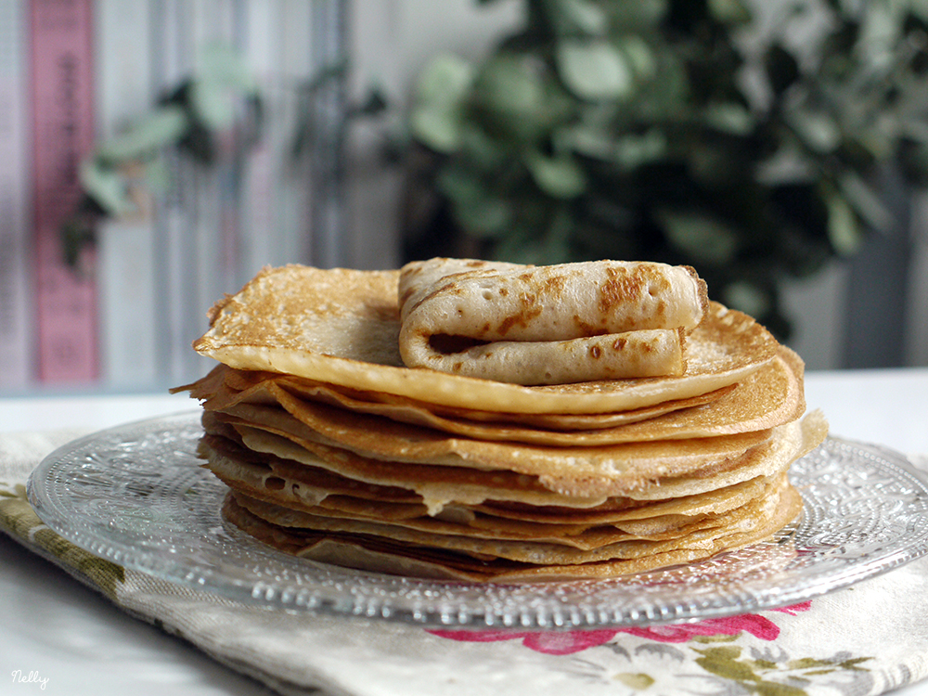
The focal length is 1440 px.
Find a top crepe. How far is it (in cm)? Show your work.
Location: (370, 358)
Endpoints: (212, 326), (765, 363)
Apparent size = √((765 − 212)² + (363 − 326)²) = 554 px
True size ≈ 17.7 cm
Distance = focal length × true size / apparent size = 1440 × 17.7 / 554 = 46.0 cm
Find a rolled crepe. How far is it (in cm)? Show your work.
Location: (547, 319)
Endpoints: (402, 319), (700, 319)
Apparent size = 700 − 402 = 298 px
True size ≈ 9.2 cm
Distance = focal length × true size / apparent size = 1440 × 9.2 / 298 = 44.5 cm
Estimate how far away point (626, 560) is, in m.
0.414
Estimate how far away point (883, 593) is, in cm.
43.4
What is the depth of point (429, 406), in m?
0.405
